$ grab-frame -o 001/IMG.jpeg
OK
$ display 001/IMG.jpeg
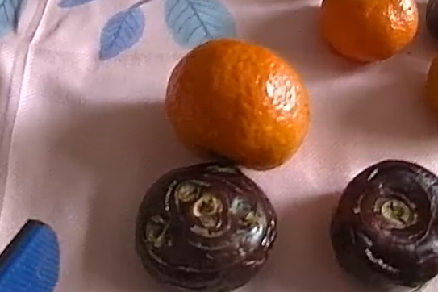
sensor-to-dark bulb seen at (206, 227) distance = 13.1 cm
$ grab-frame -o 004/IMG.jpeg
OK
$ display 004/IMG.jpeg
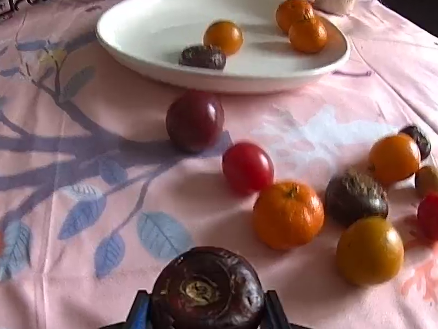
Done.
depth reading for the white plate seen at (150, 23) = 34.4 cm
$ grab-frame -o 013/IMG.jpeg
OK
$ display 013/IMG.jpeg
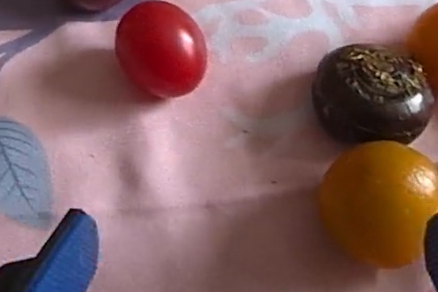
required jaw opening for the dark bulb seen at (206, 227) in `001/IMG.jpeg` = 4.0 cm
